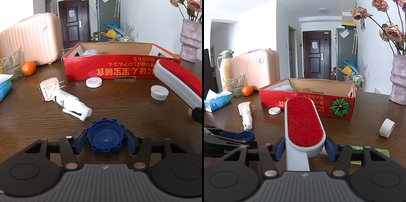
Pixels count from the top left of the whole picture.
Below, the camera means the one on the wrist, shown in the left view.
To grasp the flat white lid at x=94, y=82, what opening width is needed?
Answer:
1.6 in
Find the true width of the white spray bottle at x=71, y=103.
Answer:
Around 1.3 in across.
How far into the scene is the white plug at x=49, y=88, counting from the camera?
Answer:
Roughly 9.0 in from the viewpoint.
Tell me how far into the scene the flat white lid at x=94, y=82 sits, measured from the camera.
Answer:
The depth is 11.0 in.
